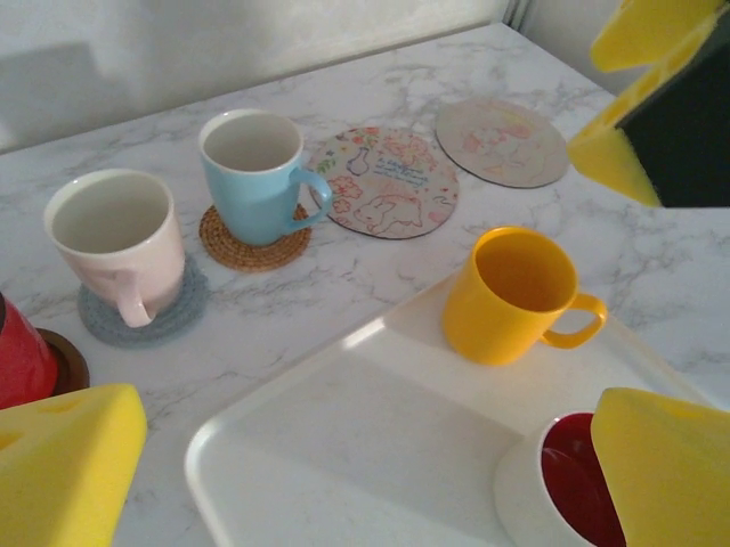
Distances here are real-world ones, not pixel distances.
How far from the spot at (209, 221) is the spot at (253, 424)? 0.208 meters
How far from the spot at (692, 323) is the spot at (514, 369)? 0.210 meters
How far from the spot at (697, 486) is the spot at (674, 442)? 0.007 meters
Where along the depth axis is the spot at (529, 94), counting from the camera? 0.664 meters
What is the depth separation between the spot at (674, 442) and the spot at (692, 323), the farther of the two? 0.373 meters
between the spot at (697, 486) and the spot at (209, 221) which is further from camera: The spot at (209, 221)
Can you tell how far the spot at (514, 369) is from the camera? 0.387 meters
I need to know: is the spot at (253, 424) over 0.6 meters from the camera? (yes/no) No
